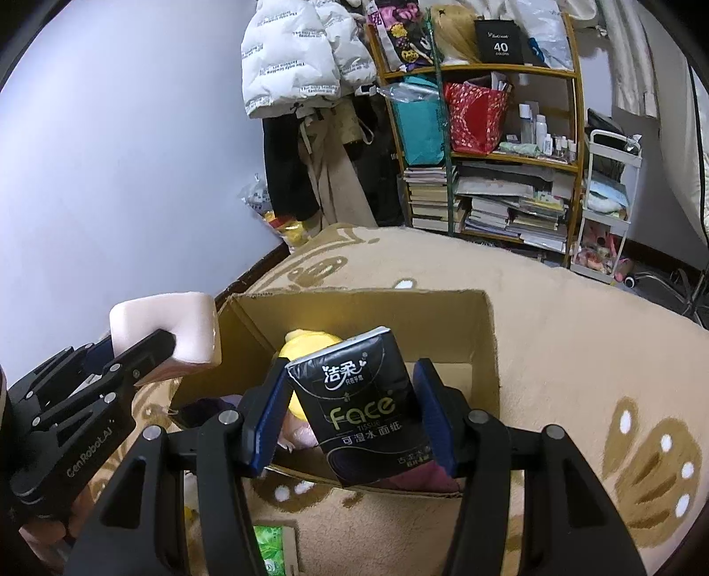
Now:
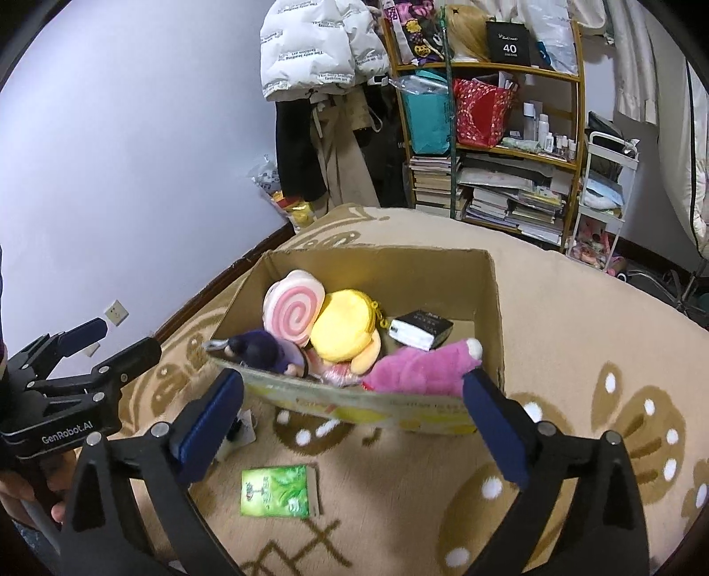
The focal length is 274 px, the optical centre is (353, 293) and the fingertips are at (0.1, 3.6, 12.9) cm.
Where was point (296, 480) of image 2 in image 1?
[272, 541]
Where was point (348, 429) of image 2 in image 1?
[327, 489]
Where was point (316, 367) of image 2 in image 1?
[288, 424]
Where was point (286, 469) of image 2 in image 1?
[263, 528]
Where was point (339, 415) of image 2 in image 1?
[316, 475]
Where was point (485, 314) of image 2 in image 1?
[481, 358]
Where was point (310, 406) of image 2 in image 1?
[284, 467]
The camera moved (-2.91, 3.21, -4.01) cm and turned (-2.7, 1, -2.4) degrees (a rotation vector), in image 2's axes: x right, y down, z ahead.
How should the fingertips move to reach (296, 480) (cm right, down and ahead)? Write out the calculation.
In image 1: (272, 541)
Lens distortion: too large to triangulate
Depth ≈ 20.3 cm
Right of the camera ≈ -5.2 cm
Down from the camera ≈ 16.9 cm
Offset = (right, down, depth) - fingertips = (-5.2, 16.9, 20.3) - (0.1, 3.6, 12.9) = (-5.3, 13.3, 7.4) cm
Would closing now pinch that exact spot? no
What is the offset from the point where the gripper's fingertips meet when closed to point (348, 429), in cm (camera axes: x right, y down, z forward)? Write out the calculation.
In image 1: (327, 489)
Lens distortion: too large to triangulate
Depth ≈ 25.9 cm
Right of the camera ≈ -0.6 cm
Down from the camera ≈ 14.1 cm
Offset = (right, down, depth) - fingertips = (-0.6, 14.1, 25.9) - (0.1, 3.6, 12.9) = (-0.7, 10.5, 13.0) cm
Would closing now pinch that exact spot? no
